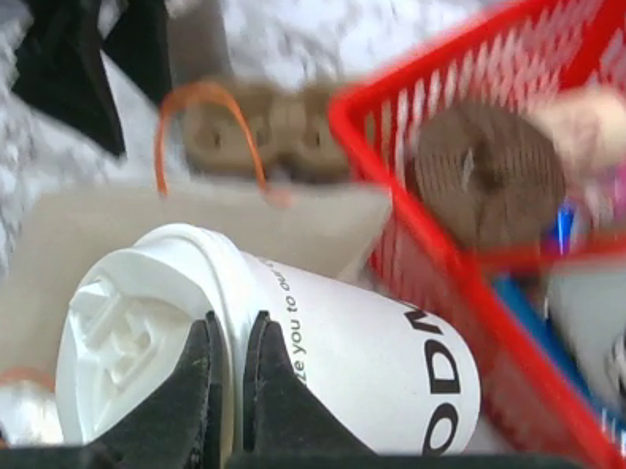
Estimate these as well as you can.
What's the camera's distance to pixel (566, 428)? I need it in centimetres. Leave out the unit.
37.3

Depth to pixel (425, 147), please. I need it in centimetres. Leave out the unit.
44.6

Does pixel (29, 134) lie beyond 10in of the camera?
Yep.

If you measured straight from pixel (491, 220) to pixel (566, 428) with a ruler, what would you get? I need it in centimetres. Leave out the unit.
13.7

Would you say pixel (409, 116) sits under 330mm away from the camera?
Nope.

